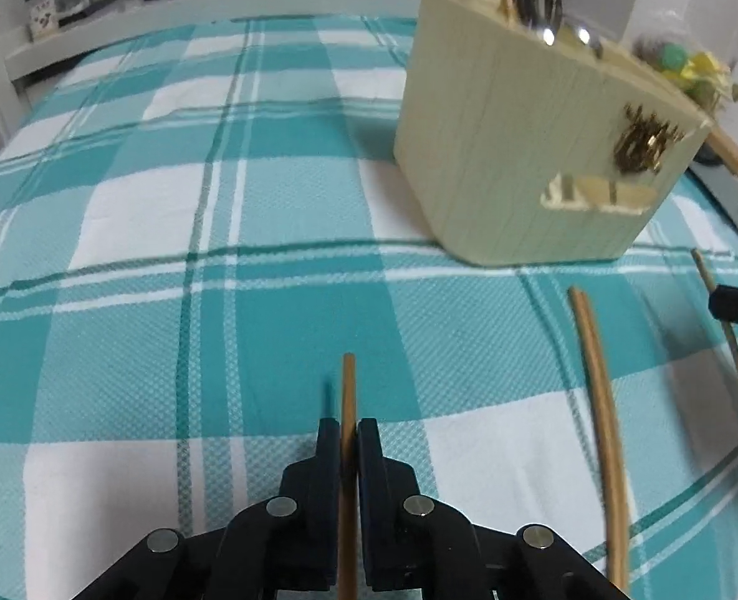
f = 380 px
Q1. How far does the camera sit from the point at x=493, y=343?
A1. 17.5 cm

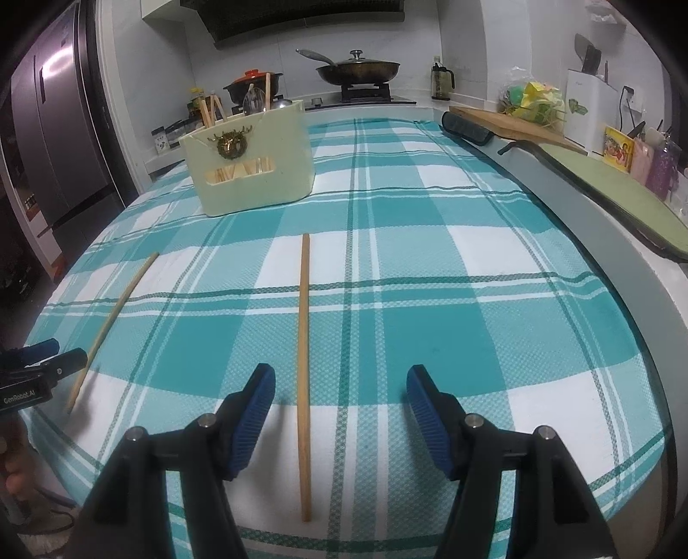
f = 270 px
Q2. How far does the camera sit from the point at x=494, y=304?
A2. 17.1 cm

